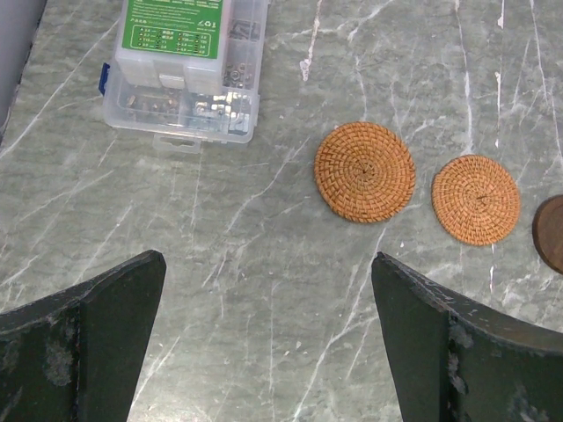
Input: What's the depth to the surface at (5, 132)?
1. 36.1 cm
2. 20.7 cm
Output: 1
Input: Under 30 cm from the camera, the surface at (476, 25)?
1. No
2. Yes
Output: 1
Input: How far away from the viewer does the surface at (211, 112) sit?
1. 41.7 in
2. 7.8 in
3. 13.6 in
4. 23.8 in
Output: 3
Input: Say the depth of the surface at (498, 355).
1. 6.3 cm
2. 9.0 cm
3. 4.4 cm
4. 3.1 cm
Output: 1
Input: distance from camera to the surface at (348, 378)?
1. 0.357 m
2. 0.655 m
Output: 1
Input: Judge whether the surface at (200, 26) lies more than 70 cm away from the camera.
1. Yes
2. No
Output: 2
